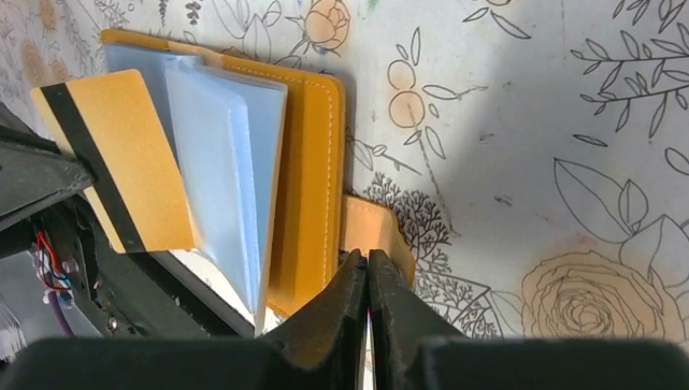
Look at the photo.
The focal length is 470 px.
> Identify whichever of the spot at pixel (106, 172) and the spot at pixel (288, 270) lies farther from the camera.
the spot at pixel (106, 172)
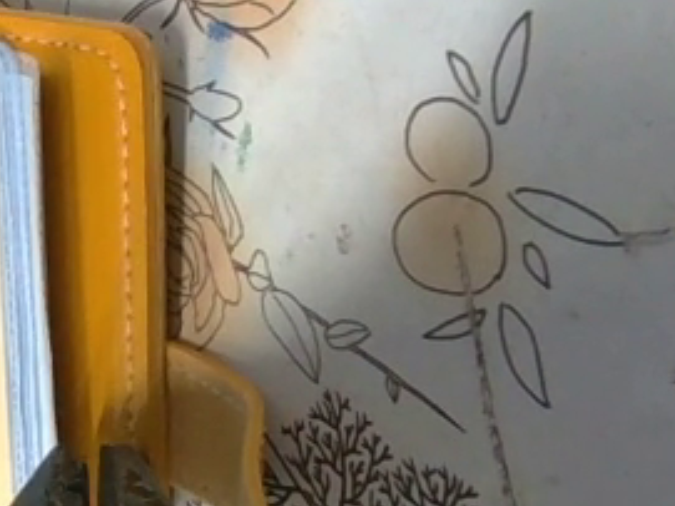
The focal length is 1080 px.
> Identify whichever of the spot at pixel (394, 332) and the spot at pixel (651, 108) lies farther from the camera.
the spot at pixel (394, 332)
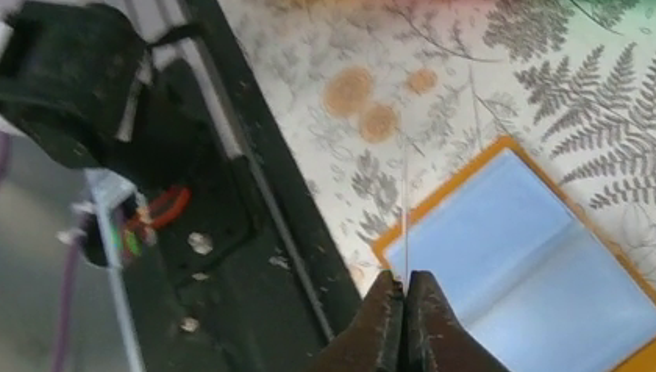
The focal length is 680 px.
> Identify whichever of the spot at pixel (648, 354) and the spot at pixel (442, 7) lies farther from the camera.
the spot at pixel (442, 7)
